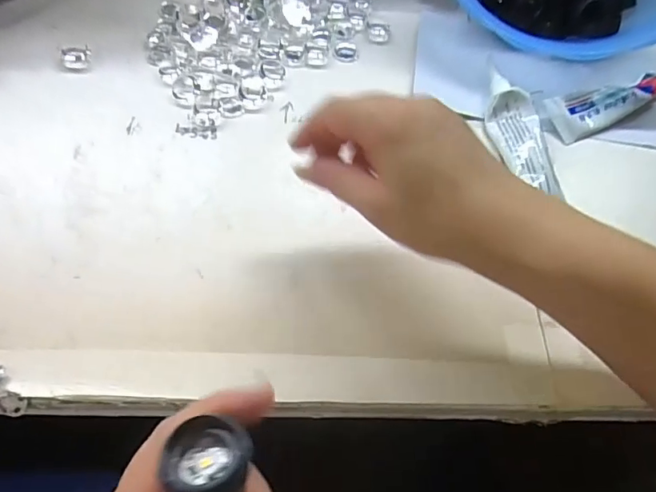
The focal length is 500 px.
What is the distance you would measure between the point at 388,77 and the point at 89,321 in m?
0.283

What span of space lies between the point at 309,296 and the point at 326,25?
251 millimetres

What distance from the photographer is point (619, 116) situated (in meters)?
0.392

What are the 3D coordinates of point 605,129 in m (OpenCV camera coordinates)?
(0.217, -0.091, 0.392)

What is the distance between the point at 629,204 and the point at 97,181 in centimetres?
37.0

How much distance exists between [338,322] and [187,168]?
0.150 m

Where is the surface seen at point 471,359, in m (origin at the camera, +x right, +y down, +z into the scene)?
(0.085, 0.068, 0.298)

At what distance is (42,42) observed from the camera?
0.400 m

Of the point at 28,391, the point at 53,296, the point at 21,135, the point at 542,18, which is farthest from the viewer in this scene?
the point at 542,18

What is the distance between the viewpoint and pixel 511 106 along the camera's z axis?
37.7 cm

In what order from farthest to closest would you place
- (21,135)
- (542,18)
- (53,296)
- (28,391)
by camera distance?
1. (542,18)
2. (21,135)
3. (53,296)
4. (28,391)

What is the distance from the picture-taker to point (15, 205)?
1.042 feet

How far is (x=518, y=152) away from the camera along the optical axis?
1.175ft

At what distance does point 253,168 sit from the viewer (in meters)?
0.349

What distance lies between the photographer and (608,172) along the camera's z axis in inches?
14.73

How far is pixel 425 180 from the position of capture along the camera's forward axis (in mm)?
225

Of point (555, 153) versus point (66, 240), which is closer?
point (66, 240)

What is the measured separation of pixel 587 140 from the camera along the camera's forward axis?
388mm

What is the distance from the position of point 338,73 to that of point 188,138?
0.133 m

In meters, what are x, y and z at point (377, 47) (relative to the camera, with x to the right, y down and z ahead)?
(0.041, -0.168, 0.423)

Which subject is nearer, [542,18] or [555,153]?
[555,153]

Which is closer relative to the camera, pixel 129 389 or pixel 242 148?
pixel 129 389

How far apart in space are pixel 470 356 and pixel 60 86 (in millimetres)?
347
